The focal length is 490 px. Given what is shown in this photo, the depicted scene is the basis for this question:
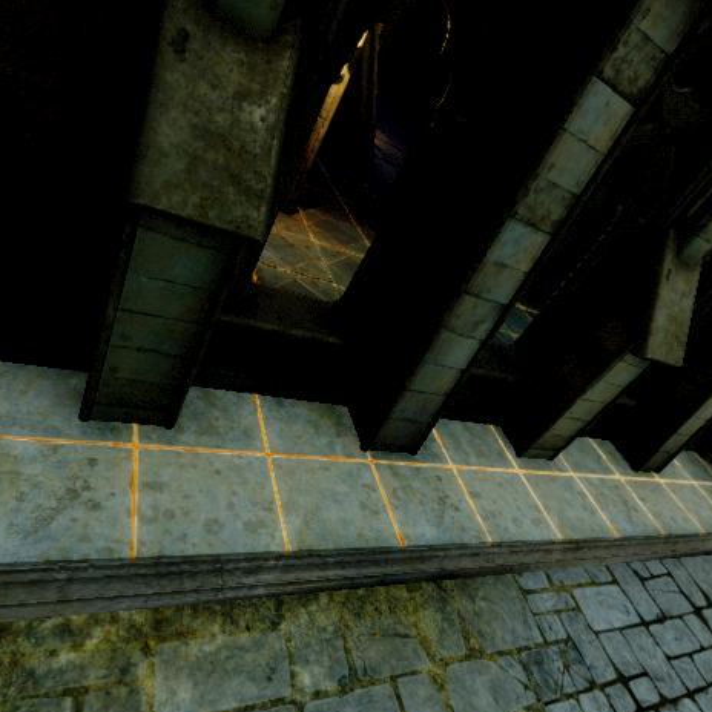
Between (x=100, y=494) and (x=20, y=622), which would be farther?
(x=100, y=494)

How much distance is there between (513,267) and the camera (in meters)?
4.30

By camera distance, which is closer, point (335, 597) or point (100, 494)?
point (100, 494)

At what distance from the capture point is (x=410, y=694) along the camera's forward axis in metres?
3.68

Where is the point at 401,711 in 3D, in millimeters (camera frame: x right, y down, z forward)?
(334, 2616, 3552)

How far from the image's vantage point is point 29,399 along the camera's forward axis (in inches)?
147

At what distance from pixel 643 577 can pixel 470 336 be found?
13.9ft

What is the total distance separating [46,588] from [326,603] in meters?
1.98

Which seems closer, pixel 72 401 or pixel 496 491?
pixel 72 401

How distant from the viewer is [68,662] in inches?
113

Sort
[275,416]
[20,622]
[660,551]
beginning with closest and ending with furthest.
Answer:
[20,622], [275,416], [660,551]

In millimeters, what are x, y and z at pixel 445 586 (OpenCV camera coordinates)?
(851, 2191, 4599)

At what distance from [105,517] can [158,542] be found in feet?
1.30

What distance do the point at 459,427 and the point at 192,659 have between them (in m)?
4.04

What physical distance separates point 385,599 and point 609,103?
4.32 meters

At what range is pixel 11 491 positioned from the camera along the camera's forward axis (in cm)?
318

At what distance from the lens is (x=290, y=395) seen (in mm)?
5144

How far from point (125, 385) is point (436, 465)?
3.31 m

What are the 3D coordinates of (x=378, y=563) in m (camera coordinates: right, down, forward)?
(0.20, 1.85, 4.31)

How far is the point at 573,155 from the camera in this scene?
3837 mm

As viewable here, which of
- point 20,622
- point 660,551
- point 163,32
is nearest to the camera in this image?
point 163,32

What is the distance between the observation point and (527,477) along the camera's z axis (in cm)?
611

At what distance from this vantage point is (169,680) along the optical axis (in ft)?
9.99
